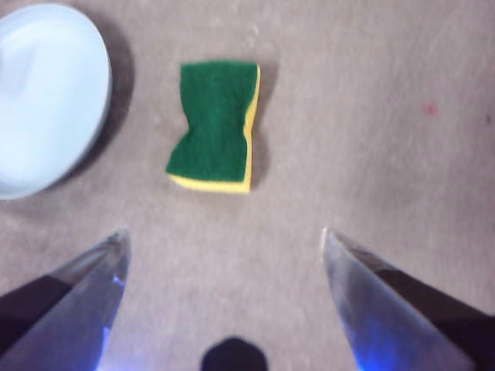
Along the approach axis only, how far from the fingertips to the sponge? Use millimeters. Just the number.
180
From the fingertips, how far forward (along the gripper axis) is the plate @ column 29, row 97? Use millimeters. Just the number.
291
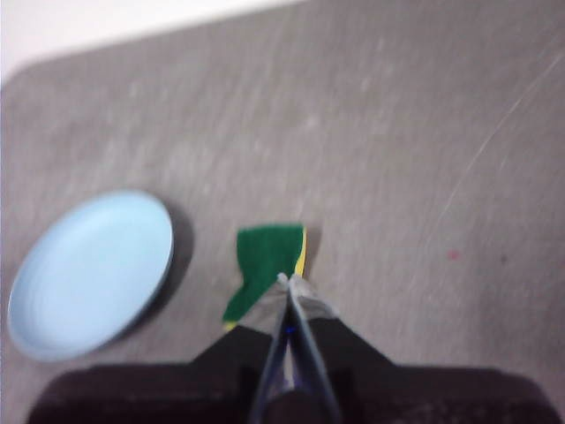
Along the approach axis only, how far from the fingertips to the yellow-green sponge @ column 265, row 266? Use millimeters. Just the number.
200
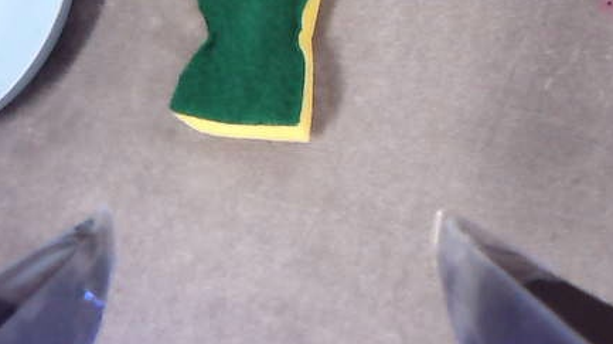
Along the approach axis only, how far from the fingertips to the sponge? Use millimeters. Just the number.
183
